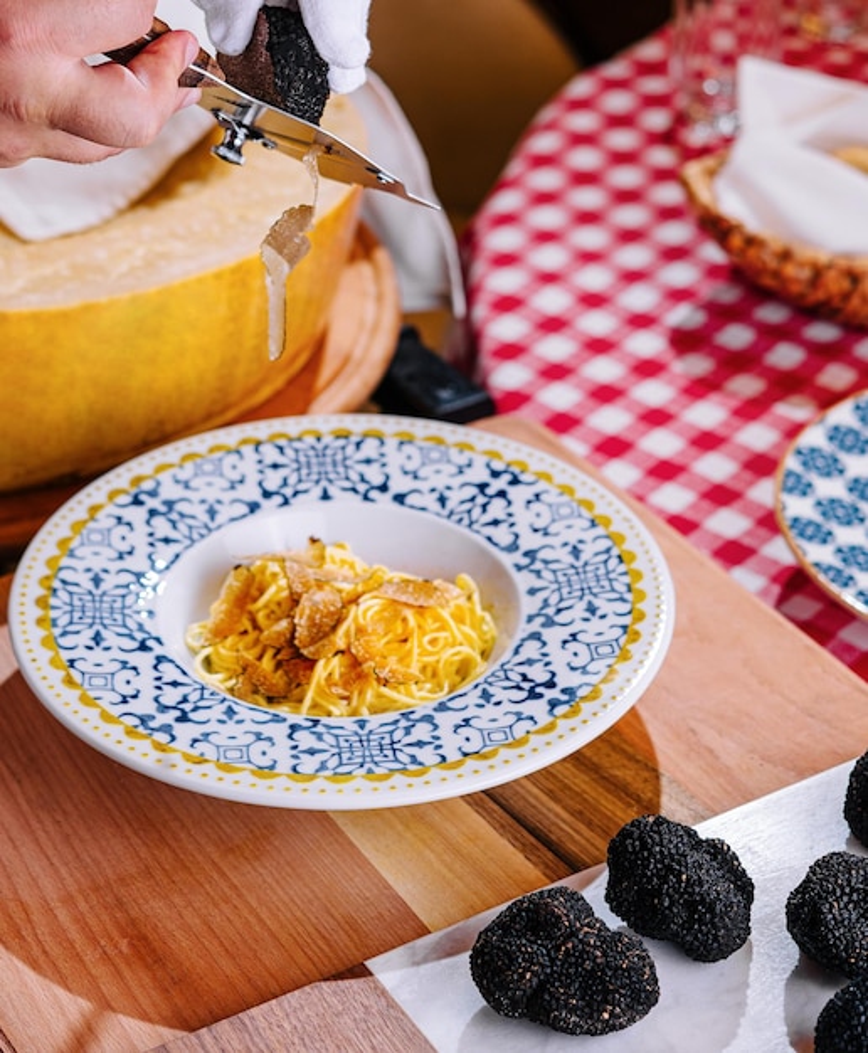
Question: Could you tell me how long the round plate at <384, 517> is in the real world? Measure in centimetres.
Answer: Approx. 28.8 centimetres

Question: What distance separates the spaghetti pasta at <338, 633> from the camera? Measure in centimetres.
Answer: Approx. 95.6 centimetres

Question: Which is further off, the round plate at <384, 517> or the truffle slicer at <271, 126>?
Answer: The round plate

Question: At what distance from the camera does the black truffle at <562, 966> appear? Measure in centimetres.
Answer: Approx. 80.9 centimetres

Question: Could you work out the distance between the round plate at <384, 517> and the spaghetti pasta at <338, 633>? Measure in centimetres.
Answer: Approx. 10.3 centimetres

